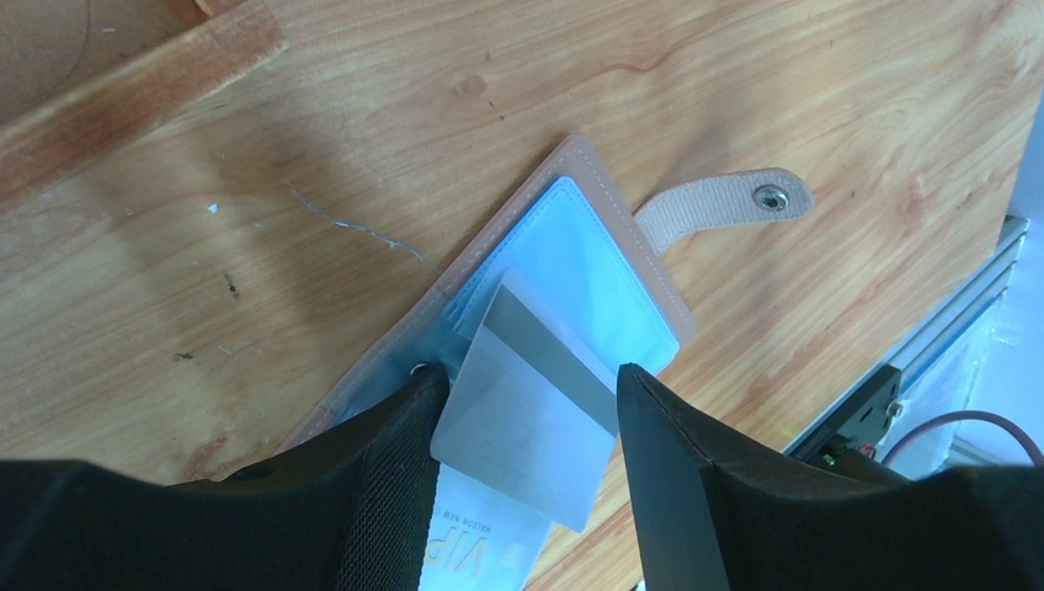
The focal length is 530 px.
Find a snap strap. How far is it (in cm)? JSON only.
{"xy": [738, 203], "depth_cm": 17.6}
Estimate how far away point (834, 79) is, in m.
0.214
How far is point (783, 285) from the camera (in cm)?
25.1
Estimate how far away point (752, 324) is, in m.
0.249
